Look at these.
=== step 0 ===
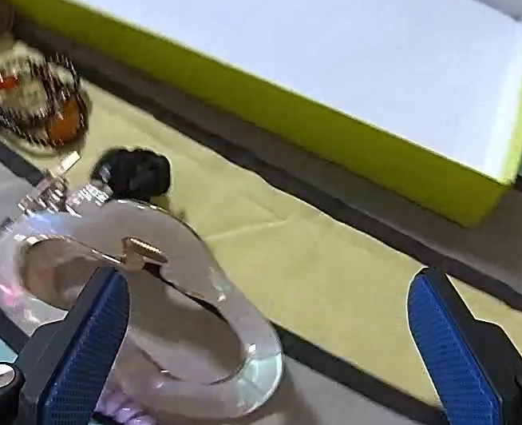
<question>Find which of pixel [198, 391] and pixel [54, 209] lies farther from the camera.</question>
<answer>Pixel [54, 209].</answer>
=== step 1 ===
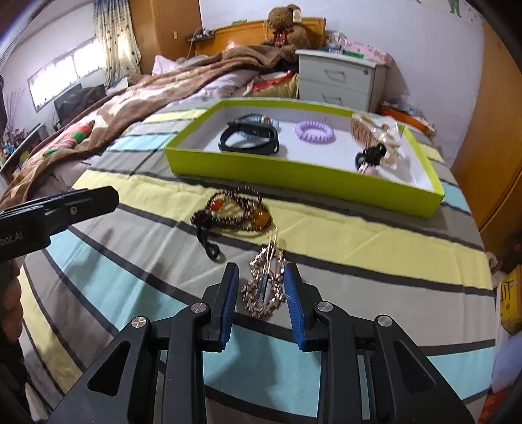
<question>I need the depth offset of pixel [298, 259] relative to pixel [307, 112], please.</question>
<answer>Around -11cm.</answer>
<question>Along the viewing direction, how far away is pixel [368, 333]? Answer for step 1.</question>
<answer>Around 6cm.</answer>
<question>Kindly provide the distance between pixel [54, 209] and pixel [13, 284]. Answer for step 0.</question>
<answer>Around 5cm.</answer>
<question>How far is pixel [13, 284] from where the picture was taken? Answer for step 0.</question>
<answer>Around 13cm.</answer>
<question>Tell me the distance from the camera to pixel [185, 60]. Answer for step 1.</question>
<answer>Around 146cm.</answer>
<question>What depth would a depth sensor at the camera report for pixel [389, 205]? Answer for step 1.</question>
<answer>Around 15cm.</answer>
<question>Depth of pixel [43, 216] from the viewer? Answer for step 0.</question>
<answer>Around 14cm.</answer>
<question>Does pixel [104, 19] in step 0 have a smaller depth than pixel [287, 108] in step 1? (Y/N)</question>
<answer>Y.</answer>
